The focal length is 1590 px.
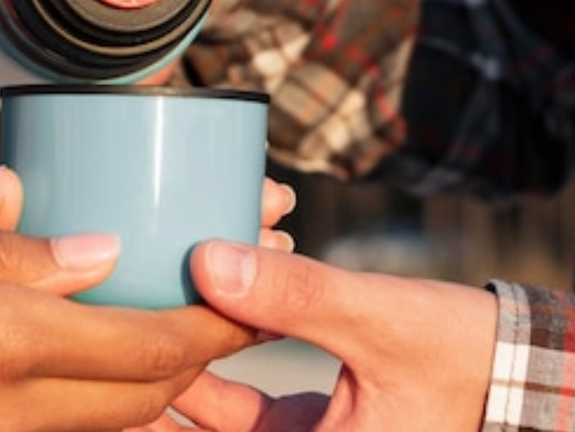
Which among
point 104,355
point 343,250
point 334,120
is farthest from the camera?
point 343,250

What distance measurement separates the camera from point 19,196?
157cm

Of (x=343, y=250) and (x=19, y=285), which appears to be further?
(x=343, y=250)

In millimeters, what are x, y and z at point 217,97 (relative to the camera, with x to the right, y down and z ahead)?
(-69, -116, 1555)

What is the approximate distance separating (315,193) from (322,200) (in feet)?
1.35

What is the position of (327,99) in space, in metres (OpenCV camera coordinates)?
(0.06, -0.19, 2.55)

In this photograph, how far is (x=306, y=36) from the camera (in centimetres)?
248

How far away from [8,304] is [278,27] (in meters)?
1.10

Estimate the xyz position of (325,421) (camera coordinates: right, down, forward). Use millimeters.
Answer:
(37, 204, 1601)

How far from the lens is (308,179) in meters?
30.5

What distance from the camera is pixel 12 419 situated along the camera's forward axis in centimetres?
148

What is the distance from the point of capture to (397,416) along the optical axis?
5.19ft

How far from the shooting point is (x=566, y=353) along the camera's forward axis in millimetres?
1626

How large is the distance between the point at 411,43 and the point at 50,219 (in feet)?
3.71

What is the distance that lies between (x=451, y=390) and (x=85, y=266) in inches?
15.2

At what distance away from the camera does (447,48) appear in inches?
102

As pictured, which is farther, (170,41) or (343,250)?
(343,250)

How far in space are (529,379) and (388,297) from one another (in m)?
0.17

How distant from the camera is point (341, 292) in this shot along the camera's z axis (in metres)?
1.54

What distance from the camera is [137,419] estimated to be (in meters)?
1.59

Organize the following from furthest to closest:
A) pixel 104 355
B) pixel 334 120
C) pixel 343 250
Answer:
1. pixel 343 250
2. pixel 334 120
3. pixel 104 355

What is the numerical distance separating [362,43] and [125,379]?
1.11 meters

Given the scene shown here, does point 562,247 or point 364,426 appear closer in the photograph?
point 364,426
